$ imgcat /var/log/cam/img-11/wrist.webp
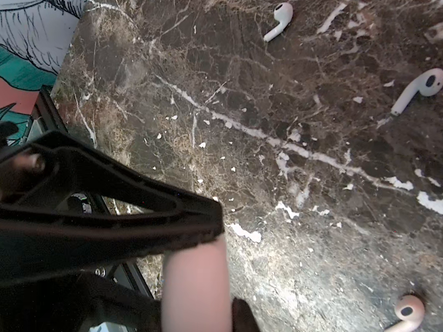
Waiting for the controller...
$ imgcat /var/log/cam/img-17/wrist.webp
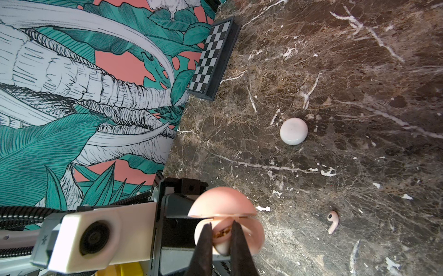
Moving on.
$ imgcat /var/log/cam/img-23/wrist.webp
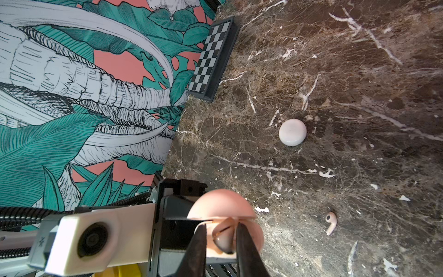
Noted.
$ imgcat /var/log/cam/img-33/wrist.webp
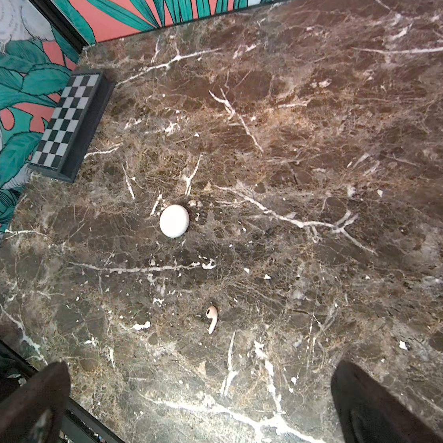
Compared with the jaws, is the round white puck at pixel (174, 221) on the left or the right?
left
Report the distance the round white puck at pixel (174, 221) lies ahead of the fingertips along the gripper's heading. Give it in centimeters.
31.0
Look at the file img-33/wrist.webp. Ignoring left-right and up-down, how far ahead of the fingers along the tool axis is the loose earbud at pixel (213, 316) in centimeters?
20.4
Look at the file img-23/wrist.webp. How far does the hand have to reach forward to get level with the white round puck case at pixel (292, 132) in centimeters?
20.7
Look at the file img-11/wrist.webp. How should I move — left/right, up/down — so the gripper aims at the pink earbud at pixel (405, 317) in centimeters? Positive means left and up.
(-12.7, -6.7)
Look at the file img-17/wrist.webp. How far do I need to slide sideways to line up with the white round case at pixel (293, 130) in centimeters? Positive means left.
-14.2
